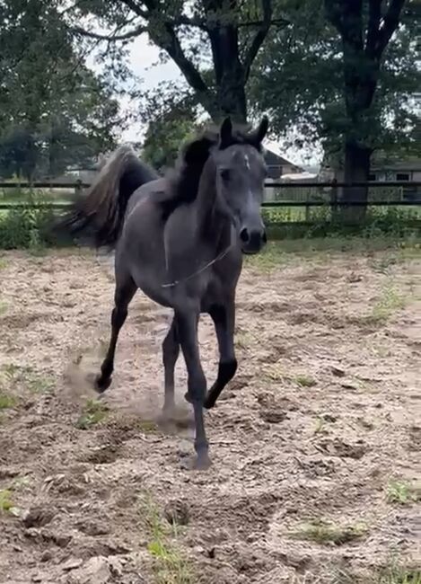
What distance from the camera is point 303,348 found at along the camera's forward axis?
6047mm

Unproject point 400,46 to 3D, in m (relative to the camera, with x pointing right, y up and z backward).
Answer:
(3.82, 4.93, -16.20)

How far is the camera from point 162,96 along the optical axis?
16.3 m

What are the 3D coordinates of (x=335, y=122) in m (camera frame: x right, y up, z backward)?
(2.34, 3.18, -15.13)

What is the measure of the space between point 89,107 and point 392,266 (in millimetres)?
8543

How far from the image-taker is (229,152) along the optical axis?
3.53 metres

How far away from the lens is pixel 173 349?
4648 millimetres

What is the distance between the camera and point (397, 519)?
3010 mm

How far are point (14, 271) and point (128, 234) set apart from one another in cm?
609

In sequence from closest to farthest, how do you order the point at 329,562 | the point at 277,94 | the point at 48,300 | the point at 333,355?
the point at 329,562
the point at 333,355
the point at 48,300
the point at 277,94

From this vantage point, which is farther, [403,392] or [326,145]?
[326,145]

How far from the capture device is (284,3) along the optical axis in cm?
1572

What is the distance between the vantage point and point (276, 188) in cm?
1603

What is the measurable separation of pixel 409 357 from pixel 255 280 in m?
4.00

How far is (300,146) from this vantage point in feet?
54.7

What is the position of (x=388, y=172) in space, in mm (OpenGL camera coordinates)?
(3989, 2690, -18094)

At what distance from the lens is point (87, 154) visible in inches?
744

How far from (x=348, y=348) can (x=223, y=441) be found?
7.56ft

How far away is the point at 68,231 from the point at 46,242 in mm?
7608

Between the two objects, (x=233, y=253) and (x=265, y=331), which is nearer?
(x=233, y=253)

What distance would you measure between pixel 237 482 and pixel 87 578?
107 cm

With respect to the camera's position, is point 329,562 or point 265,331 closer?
point 329,562

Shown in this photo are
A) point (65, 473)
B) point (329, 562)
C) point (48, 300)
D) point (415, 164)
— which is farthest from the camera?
point (415, 164)
